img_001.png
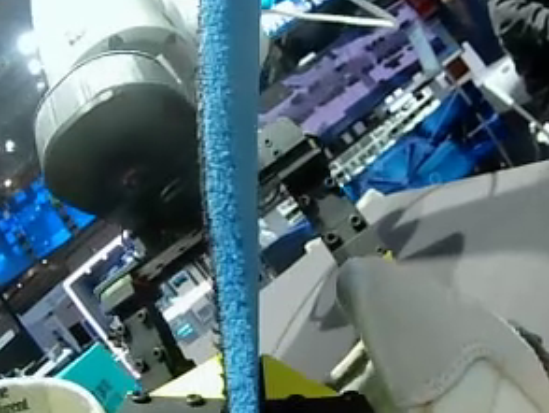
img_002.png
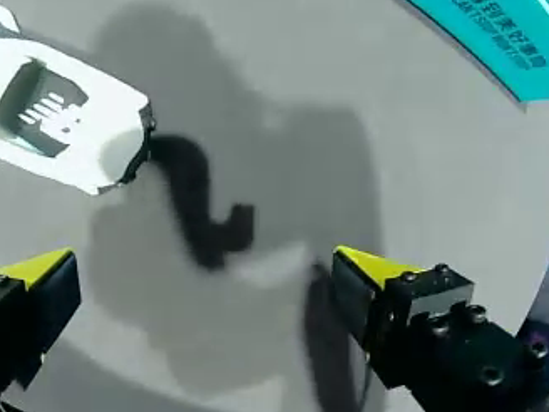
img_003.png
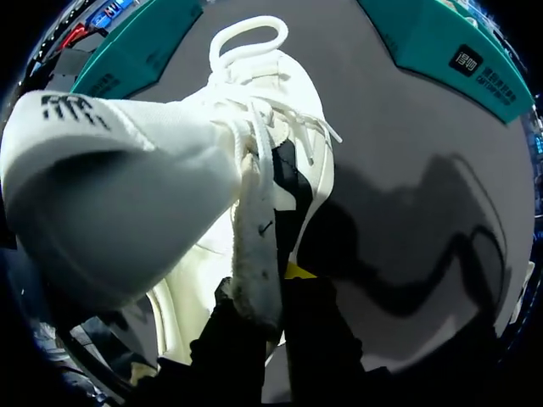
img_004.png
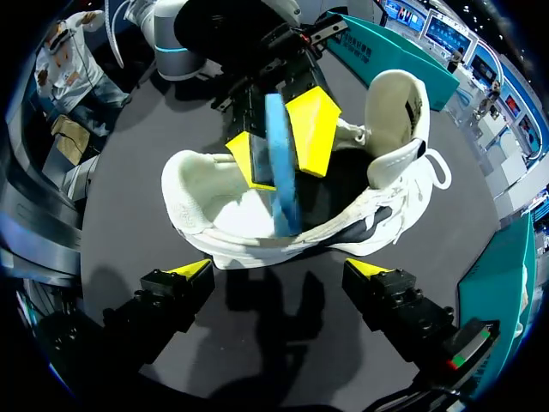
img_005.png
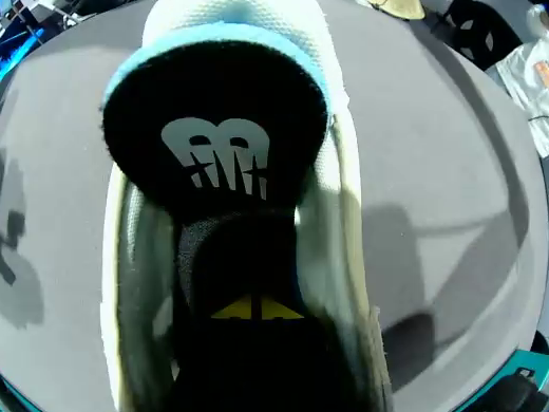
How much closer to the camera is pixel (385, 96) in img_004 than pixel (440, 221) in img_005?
8.2 centimeters

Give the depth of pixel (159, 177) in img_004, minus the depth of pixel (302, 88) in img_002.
-8.8 centimeters

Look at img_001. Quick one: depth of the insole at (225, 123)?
About 6.0 centimeters

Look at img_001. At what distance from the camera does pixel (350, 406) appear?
About 8.0 centimeters

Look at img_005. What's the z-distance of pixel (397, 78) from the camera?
About 18.7 centimeters

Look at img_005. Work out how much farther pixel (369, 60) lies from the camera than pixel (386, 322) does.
About 4.1 centimeters

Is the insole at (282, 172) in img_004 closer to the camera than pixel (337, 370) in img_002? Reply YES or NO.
YES

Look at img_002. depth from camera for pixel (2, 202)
About 24.7 centimeters

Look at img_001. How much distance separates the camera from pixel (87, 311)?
About 586.9 centimeters

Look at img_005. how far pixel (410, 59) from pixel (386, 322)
About 29.9 centimeters

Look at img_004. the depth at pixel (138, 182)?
About 21.1 centimeters

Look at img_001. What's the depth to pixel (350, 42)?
About 253.0 centimeters

